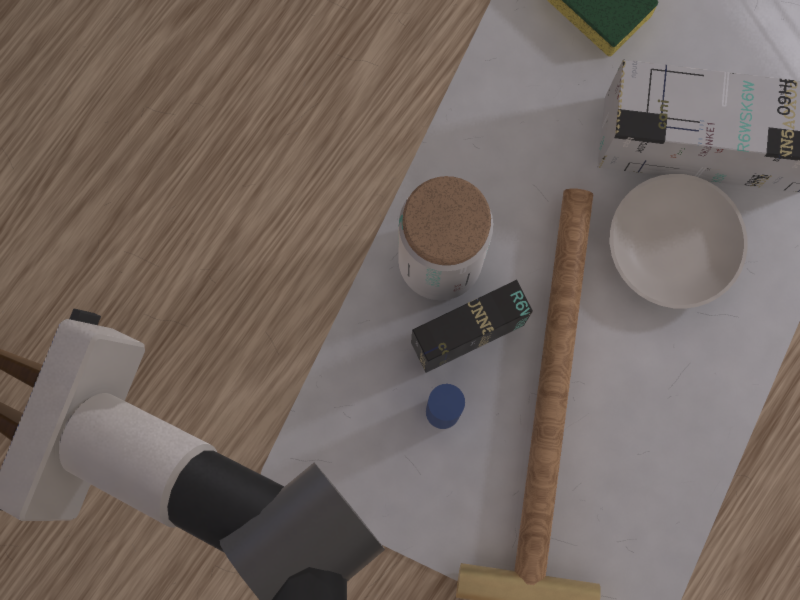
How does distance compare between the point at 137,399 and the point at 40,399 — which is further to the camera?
the point at 137,399

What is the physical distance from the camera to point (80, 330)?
2.319ft

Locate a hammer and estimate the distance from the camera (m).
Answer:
(545, 432), 1.045 m

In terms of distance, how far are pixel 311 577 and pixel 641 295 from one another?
0.511m

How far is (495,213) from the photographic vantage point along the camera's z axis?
1.102m

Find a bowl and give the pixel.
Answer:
[678, 241]

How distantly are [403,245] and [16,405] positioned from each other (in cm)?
35.6

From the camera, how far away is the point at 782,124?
3.350 ft

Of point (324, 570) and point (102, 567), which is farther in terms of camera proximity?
point (102, 567)

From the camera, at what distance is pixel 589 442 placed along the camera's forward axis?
3.508ft

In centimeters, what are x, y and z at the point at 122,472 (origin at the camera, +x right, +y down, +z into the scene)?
(-14.4, 9.0, 68.5)

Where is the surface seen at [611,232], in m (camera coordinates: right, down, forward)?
(0.173, -0.055, 1.077)

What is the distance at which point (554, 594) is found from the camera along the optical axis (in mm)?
1022

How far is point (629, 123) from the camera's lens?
102.1 centimetres

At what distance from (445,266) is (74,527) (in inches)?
14.70

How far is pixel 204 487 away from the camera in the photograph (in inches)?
26.32

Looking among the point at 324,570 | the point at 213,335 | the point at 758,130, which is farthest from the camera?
the point at 213,335

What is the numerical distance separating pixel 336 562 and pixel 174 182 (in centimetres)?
54.2

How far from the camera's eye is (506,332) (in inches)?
42.18
